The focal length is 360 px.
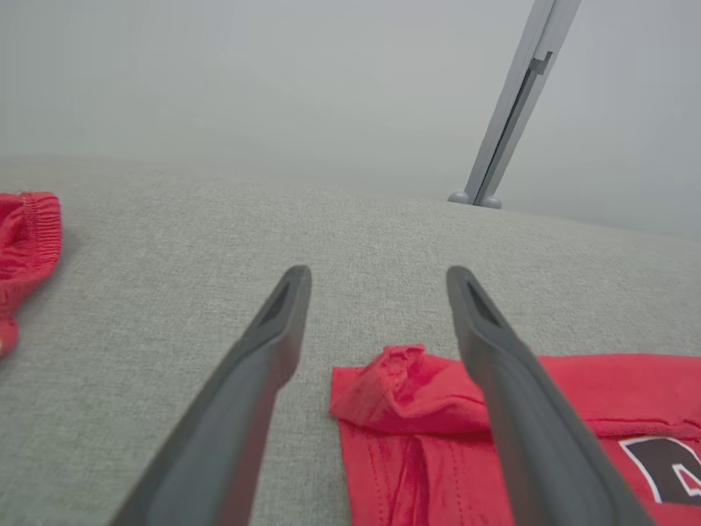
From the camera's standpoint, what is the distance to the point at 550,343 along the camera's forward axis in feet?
0.73

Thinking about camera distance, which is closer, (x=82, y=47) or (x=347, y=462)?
(x=347, y=462)

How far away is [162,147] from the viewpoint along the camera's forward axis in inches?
25.55

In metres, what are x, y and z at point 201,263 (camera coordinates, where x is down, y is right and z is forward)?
(0.000, -0.099, 0.249)

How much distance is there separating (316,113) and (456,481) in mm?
570

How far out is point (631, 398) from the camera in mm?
175

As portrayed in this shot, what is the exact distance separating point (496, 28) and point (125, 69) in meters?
0.57

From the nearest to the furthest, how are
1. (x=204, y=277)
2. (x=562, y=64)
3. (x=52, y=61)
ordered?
1. (x=204, y=277)
2. (x=562, y=64)
3. (x=52, y=61)

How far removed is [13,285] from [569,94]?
2.308ft

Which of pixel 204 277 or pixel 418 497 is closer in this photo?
pixel 418 497

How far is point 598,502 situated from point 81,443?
0.19 meters

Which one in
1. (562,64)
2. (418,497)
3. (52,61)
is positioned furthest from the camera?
(52,61)

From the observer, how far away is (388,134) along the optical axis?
23.82 inches

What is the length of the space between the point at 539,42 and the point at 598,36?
0.09 m

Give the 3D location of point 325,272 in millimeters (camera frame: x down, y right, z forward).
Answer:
(7, -17, 256)

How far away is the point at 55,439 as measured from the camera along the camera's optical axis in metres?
0.16

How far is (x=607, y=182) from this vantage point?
0.64m

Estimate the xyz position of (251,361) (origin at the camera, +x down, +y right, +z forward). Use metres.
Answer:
(0.020, -0.020, 0.075)

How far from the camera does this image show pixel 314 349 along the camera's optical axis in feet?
0.67

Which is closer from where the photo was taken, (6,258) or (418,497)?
(418,497)

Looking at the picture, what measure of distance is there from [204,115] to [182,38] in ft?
0.37

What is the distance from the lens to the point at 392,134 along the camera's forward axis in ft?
1.98

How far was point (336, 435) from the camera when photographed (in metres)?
0.17
